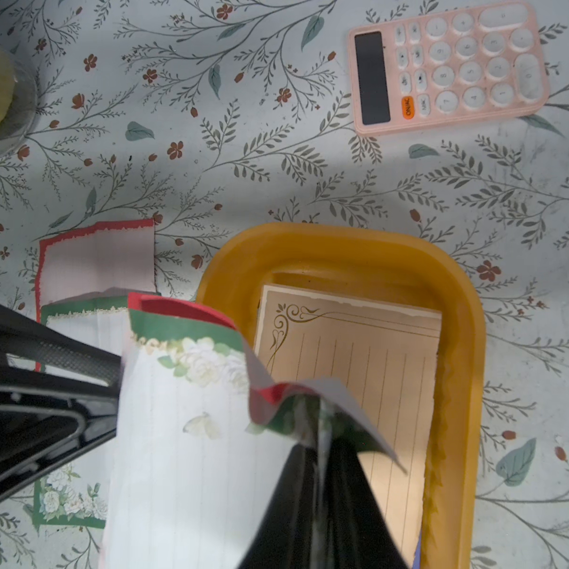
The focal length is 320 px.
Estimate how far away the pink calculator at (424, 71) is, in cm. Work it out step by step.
Real span ≈ 14.3 cm
Edges: (351, 82), (542, 54)
Apparent span = √((542 − 351)² + (82 − 54)²) = 193 px
Distance from the camera = focal length × real span ÷ apparent span = 320 × 14.3 ÷ 193 = 23.7 cm
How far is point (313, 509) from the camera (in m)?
0.065
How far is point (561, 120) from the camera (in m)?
0.237
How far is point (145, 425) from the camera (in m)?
0.114
